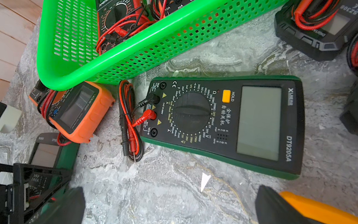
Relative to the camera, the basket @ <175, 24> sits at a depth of 160 mm.
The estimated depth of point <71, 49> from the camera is 276 mm.
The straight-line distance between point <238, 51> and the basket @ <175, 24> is 106 mm.
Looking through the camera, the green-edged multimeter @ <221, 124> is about 195 mm away.
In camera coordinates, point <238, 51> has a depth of 231 mm.
